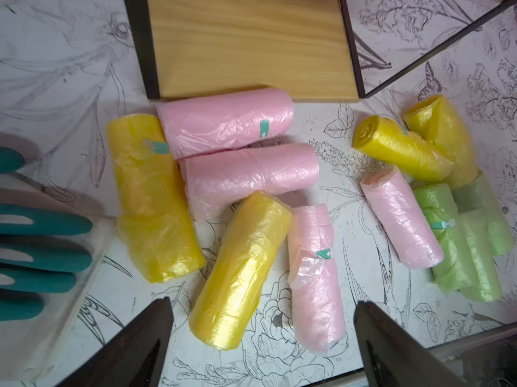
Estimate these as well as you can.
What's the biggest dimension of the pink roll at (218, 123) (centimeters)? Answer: That's around 13.7 centimeters.
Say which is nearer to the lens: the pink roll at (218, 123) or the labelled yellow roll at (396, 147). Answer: the pink roll
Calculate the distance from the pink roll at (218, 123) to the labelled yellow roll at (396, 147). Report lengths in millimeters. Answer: 240 millimeters
